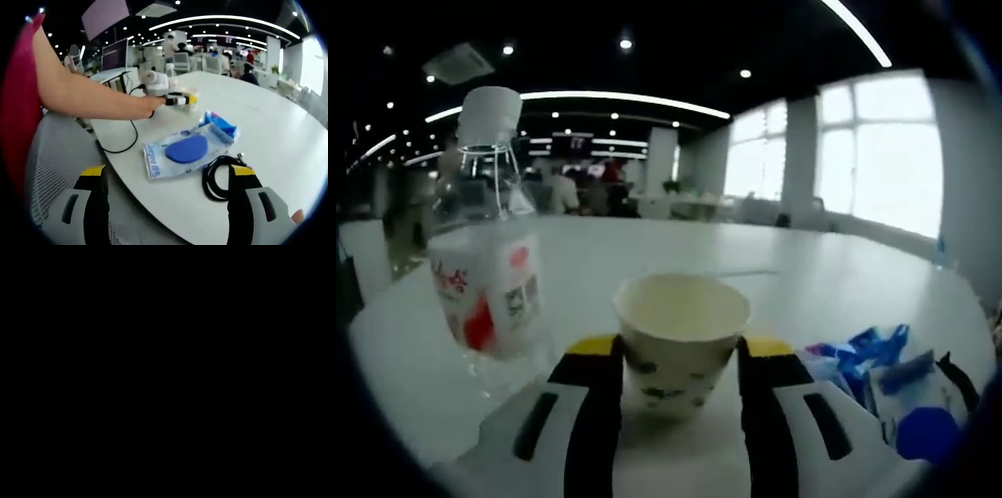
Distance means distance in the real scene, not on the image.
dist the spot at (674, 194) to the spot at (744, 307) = 3.536 m
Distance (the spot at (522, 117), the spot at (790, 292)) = 5.965 m
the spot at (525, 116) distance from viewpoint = 3.642 m
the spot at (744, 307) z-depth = 0.111 m
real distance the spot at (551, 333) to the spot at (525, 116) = 5.806 m
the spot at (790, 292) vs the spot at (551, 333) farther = the spot at (790, 292)
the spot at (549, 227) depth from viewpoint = 0.606 m
